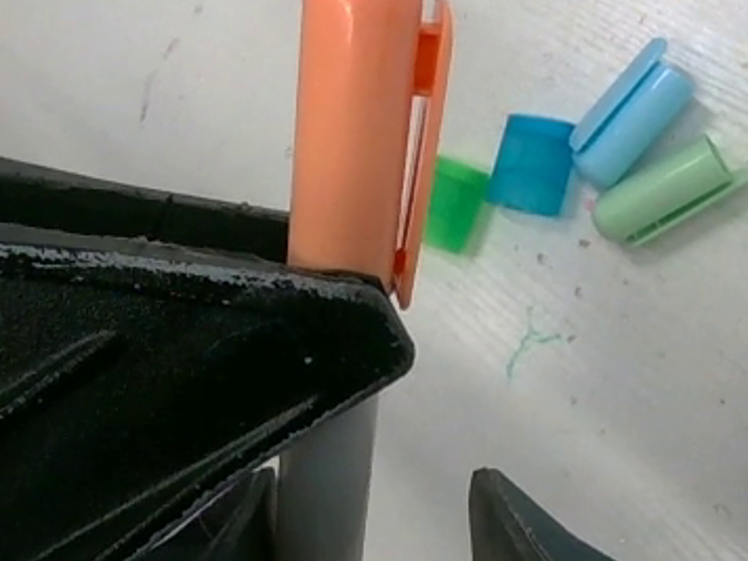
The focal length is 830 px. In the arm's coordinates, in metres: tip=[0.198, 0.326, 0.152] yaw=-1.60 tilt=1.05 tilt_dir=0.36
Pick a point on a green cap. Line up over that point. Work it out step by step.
Green cap: at (688, 181)
Going straight down, the gripper lands at: (372, 452)
Offset right in the image ~ 0.028 m
Offset up in the image ~ 0.072 m
Image right, in the arm's axes = (cos(yaw), sin(yaw)) = (cos(-1.60), sin(-1.60)) = (-0.029, -1.000)
Image up, in the arm's axes = (-sin(yaw), cos(yaw)) = (1.000, -0.029)
Move = offset right * image right + offset up * image up = 0.028 * (-0.029, -1.000) + 0.072 * (1.000, -0.029) = (0.071, -0.030) m
Goal = tip + move = (0.198, 0.326) + (0.071, -0.030) = (0.269, 0.296) m
Length of the move = sqrt(0.071**2 + (-0.030)**2) = 0.077 m
Lined up to begin with (within 0.02 m)? 0.077 >= 0.02, so no
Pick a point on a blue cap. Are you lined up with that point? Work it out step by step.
Blue cap: at (650, 93)
Going straight down, the gripper lands at: (372, 452)
Offset right in the image ~ 0.018 m
Offset up in the image ~ 0.100 m
Image right, in the arm's axes = (cos(yaw), sin(yaw)) = (cos(-1.60), sin(-1.60)) = (-0.029, -1.000)
Image up, in the arm's axes = (-sin(yaw), cos(yaw)) = (1.000, -0.029)
Move = offset right * image right + offset up * image up = 0.018 * (-0.029, -1.000) + 0.100 * (1.000, -0.029) = (0.099, -0.021) m
Goal = tip + move = (0.198, 0.326) + (0.099, -0.021) = (0.297, 0.305) m
Length of the move = sqrt(0.099**2 + (-0.021)**2) = 0.101 m
Lined up (within 0.02 m)? 0.101 >= 0.02, so no
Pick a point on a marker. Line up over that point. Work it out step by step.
Marker: at (370, 57)
Going straight down, the gripper lands at: (372, 452)
Offset right in the image ~ 0.034 m
Offset up in the image ~ 0.048 m
Image right, in the arm's axes = (cos(yaw), sin(yaw)) = (cos(-1.60), sin(-1.60)) = (-0.029, -1.000)
Image up, in the arm's axes = (-sin(yaw), cos(yaw)) = (1.000, -0.029)
Move = offset right * image right + offset up * image up = 0.034 * (-0.029, -1.000) + 0.048 * (1.000, -0.029) = (0.047, -0.035) m
Goal = tip + move = (0.198, 0.326) + (0.047, -0.035) = (0.245, 0.291) m
Length of the move = sqrt(0.047**2 + (-0.035)**2) = 0.059 m
Lined up to begin with (within 0.02 m)? 0.059 >= 0.02, so no
